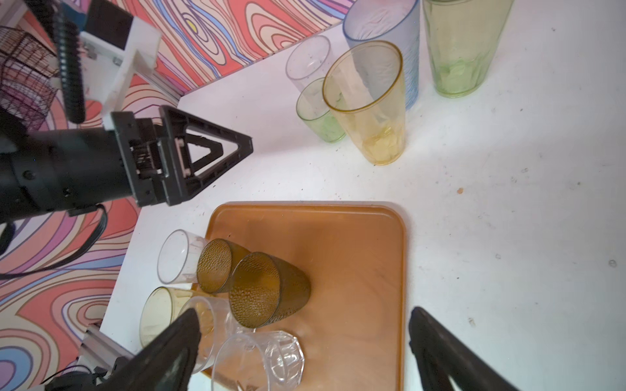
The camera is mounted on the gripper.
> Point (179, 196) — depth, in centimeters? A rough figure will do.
approximately 16 centimeters
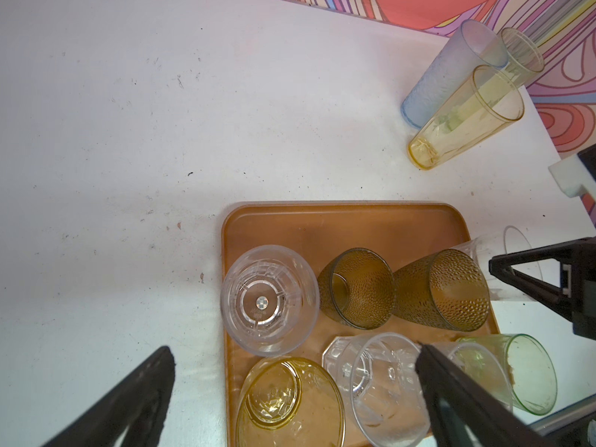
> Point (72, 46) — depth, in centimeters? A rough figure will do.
approximately 32 centimeters
